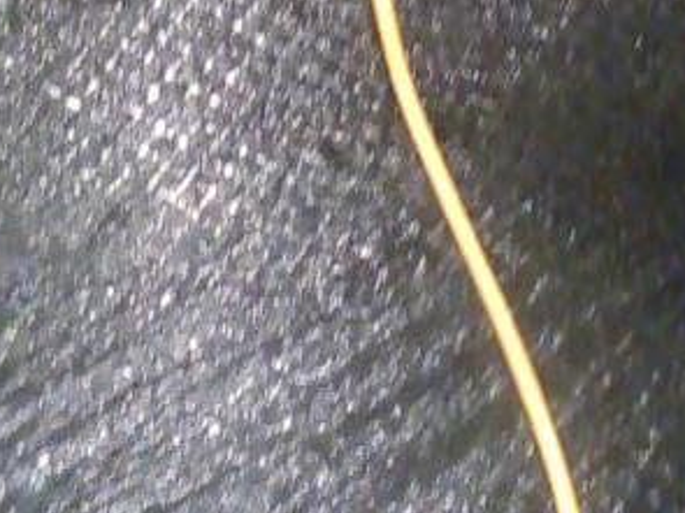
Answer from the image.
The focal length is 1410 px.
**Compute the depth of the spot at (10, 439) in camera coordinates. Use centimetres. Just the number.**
42.6

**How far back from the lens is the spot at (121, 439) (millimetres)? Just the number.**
428

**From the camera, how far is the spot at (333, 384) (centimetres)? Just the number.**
43.8

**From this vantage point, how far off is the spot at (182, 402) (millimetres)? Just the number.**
433

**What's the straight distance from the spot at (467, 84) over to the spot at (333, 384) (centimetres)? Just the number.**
11.2

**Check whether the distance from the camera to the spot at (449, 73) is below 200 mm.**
No.

